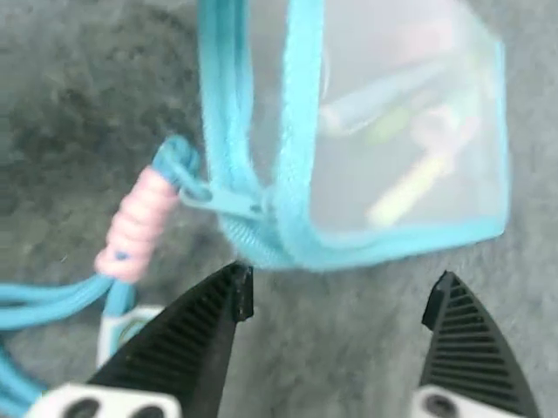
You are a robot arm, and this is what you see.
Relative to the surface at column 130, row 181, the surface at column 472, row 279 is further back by 0.056 meters.
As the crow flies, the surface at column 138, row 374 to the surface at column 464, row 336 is 0.075 meters.
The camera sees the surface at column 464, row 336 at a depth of 0.097 meters.
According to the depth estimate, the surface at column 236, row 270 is 0.124 meters from the camera.
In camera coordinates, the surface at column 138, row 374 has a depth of 0.079 meters.
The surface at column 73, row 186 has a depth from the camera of 0.183 meters.
